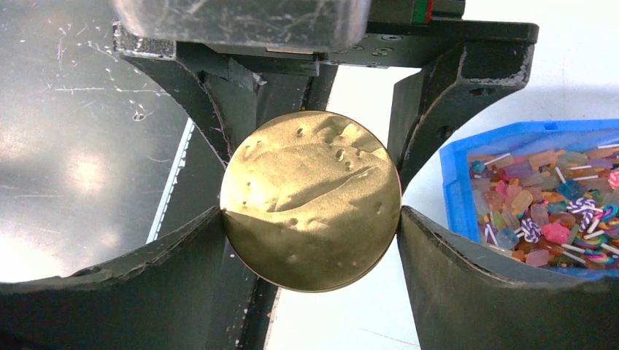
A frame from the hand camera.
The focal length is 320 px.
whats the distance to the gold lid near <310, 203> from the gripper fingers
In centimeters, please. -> Around 1.3 cm to the gold lid near <310, 203>.
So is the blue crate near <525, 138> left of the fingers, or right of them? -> Right, judging by the image.
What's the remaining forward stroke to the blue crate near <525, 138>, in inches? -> Close to 5.5 in.
